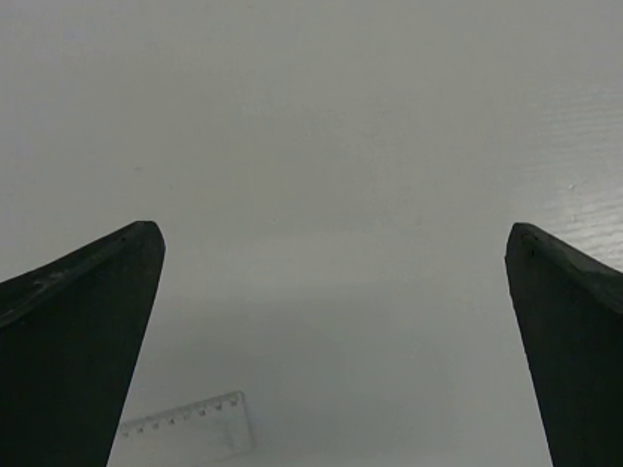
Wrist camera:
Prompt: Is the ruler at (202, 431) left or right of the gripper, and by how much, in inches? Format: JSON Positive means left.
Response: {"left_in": 3}

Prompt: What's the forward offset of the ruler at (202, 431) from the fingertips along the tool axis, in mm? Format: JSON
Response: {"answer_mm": 12}

